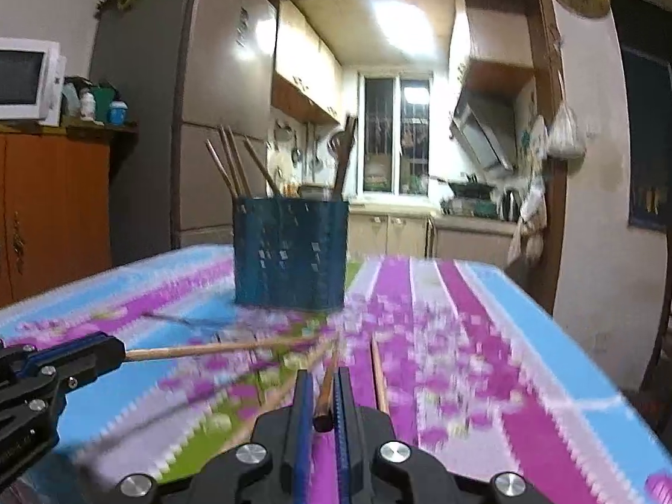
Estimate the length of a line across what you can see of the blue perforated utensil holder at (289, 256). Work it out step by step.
True size ~ 14.2 cm
Edge pixels: (233, 251), (346, 255)
Size in pixels = sqrt((346 - 233)**2 + (255 - 251)**2) = 113 px
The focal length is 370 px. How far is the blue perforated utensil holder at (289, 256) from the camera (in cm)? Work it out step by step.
Depth = focal length * true size / size in pixels = 370 * 14.2 / 113 = 46.5 cm
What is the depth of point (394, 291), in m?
0.554
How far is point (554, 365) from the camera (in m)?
0.305
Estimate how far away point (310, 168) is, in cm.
369.5
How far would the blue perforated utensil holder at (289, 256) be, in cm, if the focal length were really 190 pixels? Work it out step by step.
Depth = focal length * true size / size in pixels = 190 * 14.2 / 113 = 23.9 cm
